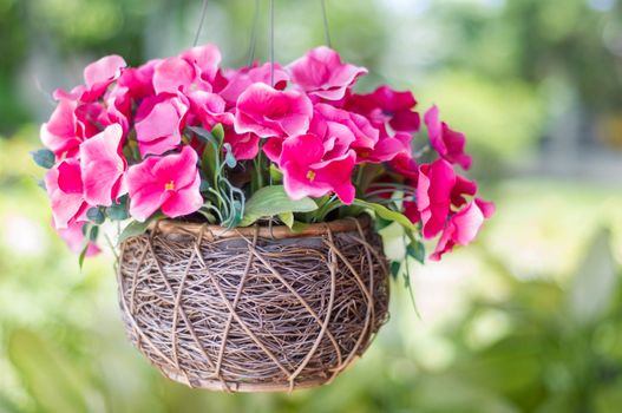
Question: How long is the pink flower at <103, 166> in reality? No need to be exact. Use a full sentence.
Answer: The maximum extent of the pink flower at <103, 166> is roughly 7cm.

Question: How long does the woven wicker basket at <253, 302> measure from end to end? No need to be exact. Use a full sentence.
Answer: The maximum extent of the woven wicker basket at <253, 302> is roughly 25cm.

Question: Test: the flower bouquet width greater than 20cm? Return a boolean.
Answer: true

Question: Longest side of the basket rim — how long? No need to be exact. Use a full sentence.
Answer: Judging from the image, the basket rim is about 20cm long.

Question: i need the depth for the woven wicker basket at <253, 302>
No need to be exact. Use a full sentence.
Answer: The camera sees the woven wicker basket at <253, 302> at a depth of 96cm.

